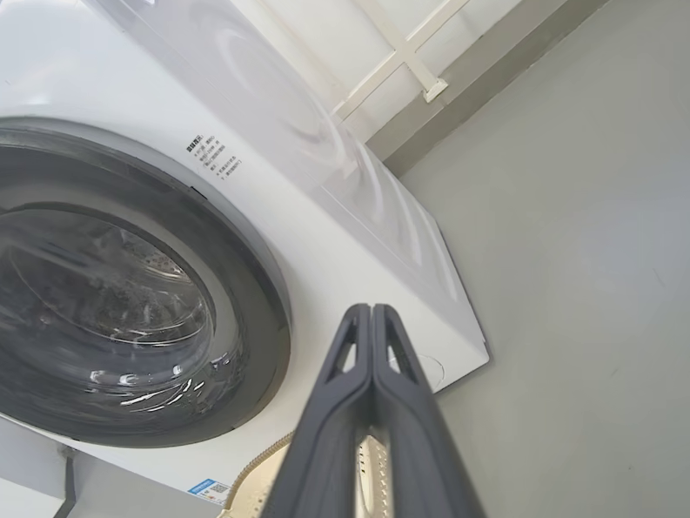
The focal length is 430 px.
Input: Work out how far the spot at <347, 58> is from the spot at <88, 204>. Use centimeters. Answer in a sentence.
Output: I'd say 80.5 cm.
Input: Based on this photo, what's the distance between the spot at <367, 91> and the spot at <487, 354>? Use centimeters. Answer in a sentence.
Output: The distance is about 73.6 cm.
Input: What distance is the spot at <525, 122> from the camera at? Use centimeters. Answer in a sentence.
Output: I'd estimate 89.9 cm.
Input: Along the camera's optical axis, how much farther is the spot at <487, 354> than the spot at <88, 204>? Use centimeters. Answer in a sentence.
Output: The spot at <487, 354> sits 16.8 cm further back.
